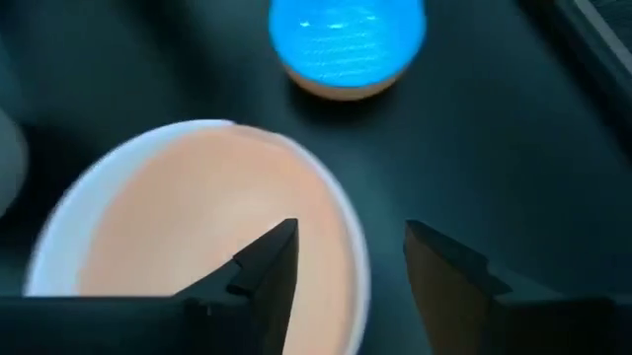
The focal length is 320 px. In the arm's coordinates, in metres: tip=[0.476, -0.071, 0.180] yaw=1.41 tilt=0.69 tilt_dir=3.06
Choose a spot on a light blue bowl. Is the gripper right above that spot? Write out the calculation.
Light blue bowl: pixel (346, 40)
Where the gripper would land: (341, 262)
Error right in the image ≈ 0.006 m
Error up in the image ≈ 0.162 m
Image right, in the arm's axes = (cos(yaw), sin(yaw)) = (cos(1.41), sin(1.41)) = (0.160, 0.987)
Image up, in the arm's axes = (-sin(yaw), cos(yaw)) = (-0.987, 0.160)
Move = error right × image right + error up × image up = 0.006 × (0.160, 0.987) + 0.162 × (-0.987, 0.160) = (-0.159, 0.032) m
New position = tip + move = (0.476, -0.071) + (-0.159, 0.032) = (0.317, -0.039) m
Length of the move = √((-0.159)² + 0.032²) = 0.162 m
Lined up (within 0.02 m)? 0.162 ≥ 0.02, so no
